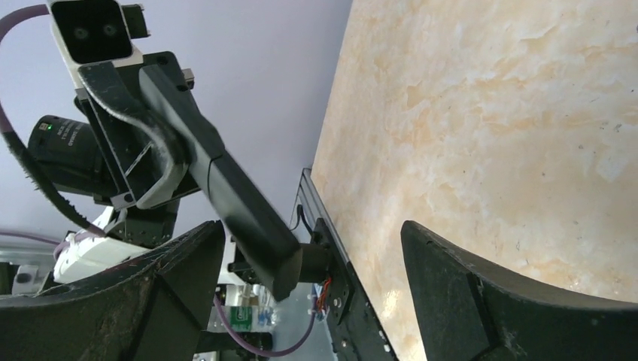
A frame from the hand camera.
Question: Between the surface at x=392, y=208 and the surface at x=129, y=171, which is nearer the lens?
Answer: The surface at x=129, y=171.

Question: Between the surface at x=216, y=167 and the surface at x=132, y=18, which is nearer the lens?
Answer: The surface at x=216, y=167.

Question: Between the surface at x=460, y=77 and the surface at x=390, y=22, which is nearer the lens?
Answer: The surface at x=460, y=77.

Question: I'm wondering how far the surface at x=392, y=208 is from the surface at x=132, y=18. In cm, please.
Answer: 30 centimeters.

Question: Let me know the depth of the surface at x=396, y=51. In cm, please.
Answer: 42 centimeters.

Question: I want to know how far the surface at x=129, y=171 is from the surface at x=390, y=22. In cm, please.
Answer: 39 centimeters.

